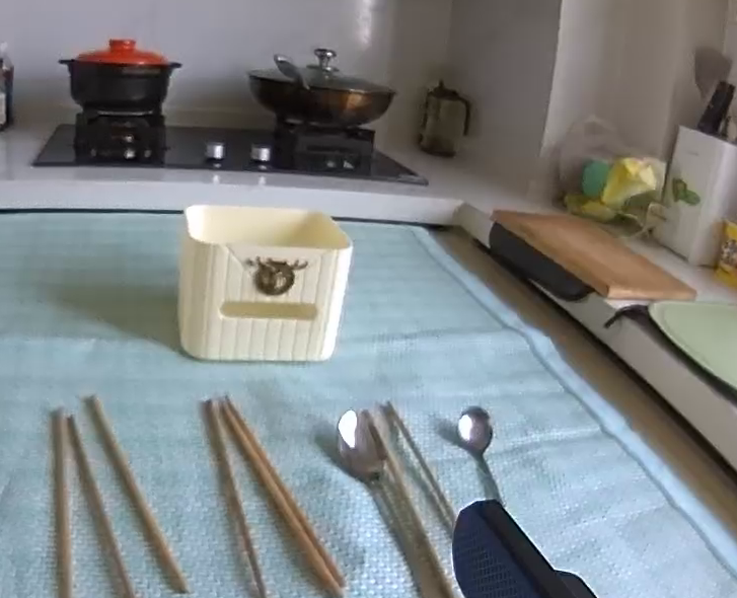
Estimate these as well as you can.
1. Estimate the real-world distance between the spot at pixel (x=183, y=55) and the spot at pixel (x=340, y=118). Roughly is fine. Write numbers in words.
forty-eight centimetres
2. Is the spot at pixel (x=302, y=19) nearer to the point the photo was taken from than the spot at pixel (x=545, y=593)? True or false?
false
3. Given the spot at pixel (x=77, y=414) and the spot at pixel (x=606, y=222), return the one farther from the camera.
the spot at pixel (x=606, y=222)
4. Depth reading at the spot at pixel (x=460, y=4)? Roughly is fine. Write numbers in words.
one hundred fifty-four centimetres
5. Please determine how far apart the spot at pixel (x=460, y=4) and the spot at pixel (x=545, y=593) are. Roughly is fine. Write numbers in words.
one hundred sixty-nine centimetres
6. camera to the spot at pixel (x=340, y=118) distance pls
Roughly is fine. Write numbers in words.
one hundred twenty-three centimetres
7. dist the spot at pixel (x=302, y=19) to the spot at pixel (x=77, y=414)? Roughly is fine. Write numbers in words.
one hundred twenty-nine centimetres
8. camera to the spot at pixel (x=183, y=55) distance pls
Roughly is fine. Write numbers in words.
one hundred forty-one centimetres
